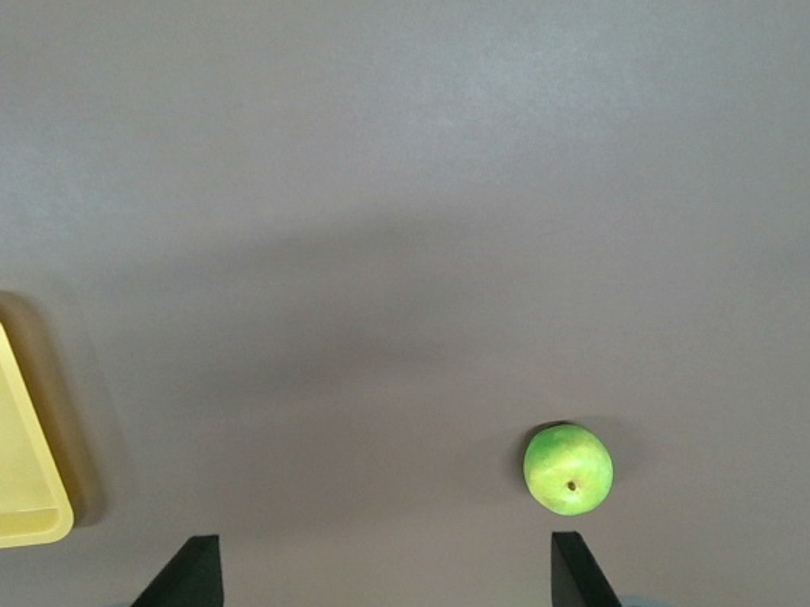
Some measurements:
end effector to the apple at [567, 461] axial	33.3 cm
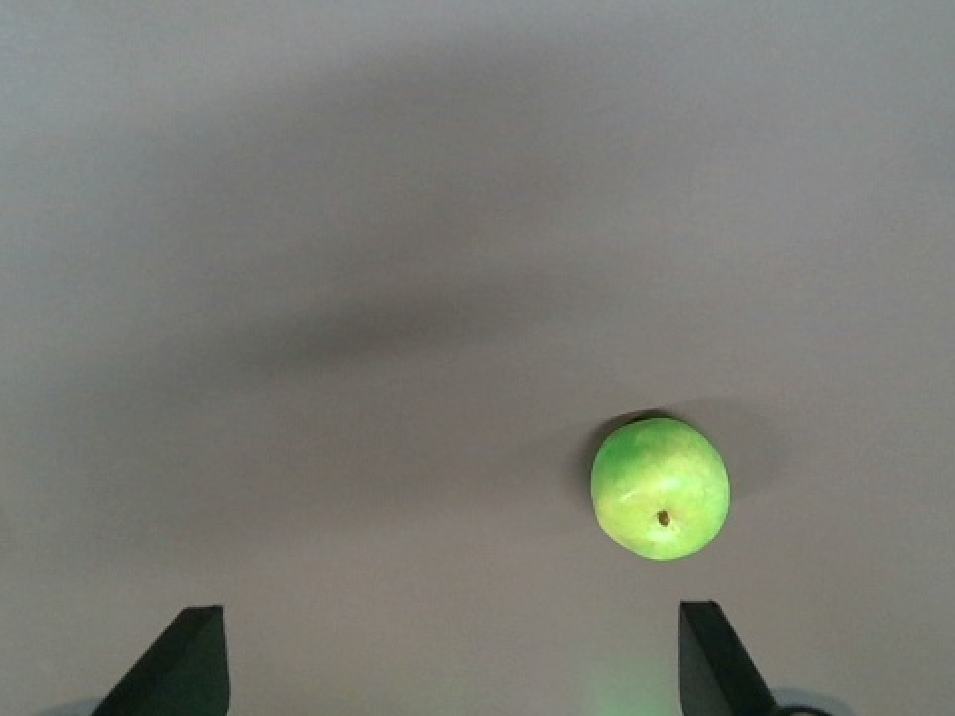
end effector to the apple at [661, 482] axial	26.3 cm
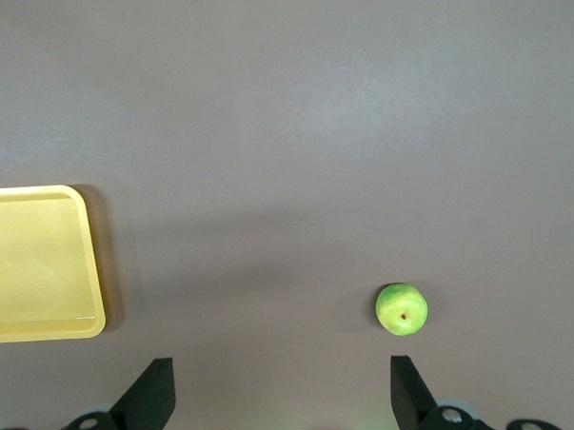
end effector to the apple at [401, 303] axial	40.4 cm
